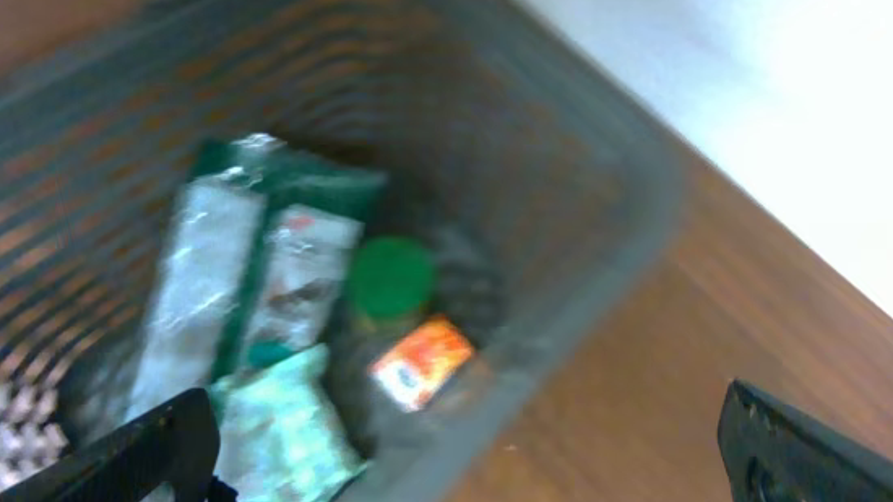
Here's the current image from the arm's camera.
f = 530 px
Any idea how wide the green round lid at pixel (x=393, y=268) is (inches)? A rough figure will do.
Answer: 3
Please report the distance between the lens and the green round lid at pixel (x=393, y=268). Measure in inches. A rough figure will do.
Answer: 17
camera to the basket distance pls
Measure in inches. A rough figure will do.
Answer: 16
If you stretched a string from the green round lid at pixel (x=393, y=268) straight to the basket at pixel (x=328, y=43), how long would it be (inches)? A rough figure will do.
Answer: 7
